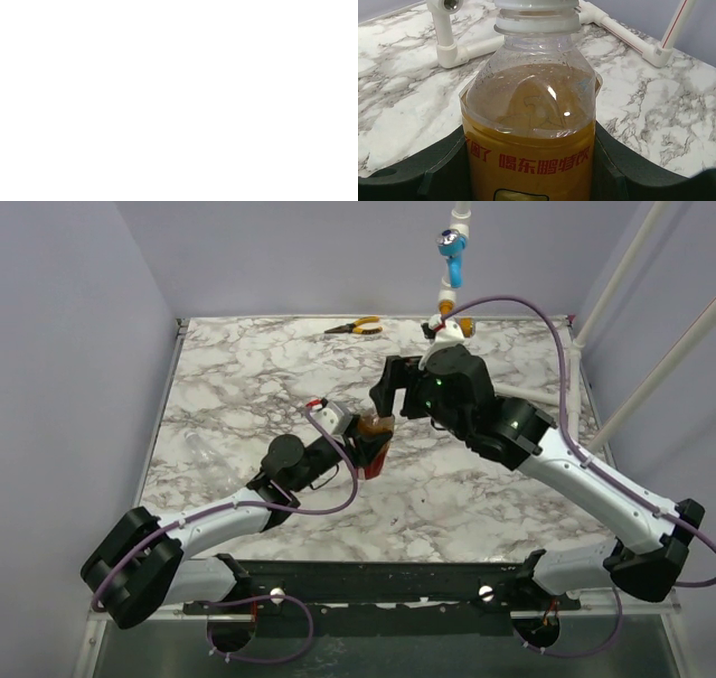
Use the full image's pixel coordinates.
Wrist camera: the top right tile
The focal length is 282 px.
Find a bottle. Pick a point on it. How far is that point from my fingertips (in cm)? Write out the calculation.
Where the fingertips would meet: pixel (533, 121), depth ≈ 14.9 cm
Bottle: pixel (531, 147), depth ≈ 8.9 cm
Ahead = object depth − fingertip depth = 8.9 − 14.9 = -6.0 cm
Right of the fingertips ≈ 0.2 cm
Down from the fingertips ≈ 0.1 cm
Total distance = √(ahead² + right² + down²) = √((-6.0)² + 0.2² + 0.1²) = 6.0 cm
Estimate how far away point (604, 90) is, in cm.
51.1
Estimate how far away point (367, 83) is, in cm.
44.5
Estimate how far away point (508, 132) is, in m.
0.090
